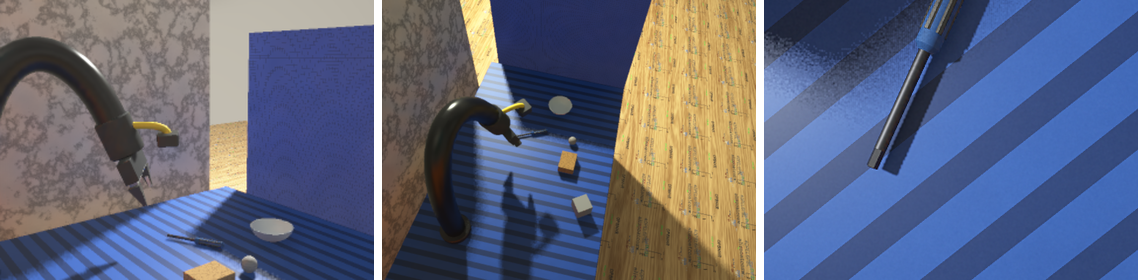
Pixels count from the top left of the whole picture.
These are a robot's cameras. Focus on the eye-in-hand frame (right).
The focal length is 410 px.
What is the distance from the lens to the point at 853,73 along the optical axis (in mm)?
220

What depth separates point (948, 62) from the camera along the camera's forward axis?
0.705 feet

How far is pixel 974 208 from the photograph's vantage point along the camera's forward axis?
212 mm

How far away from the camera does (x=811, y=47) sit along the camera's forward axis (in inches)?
8.75

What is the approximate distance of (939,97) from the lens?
215 mm

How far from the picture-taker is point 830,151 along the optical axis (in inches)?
8.66

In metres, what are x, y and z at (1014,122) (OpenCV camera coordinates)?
(0.033, -0.009, 0.211)

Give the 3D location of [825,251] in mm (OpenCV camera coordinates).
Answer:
(-65, 58, 219)

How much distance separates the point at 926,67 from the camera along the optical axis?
0.22 meters

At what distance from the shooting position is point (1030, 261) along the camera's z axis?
209 millimetres

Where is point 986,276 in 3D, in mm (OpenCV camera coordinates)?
(18, 70, 211)

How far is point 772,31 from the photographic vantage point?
0.22m

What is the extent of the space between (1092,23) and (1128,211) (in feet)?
0.32
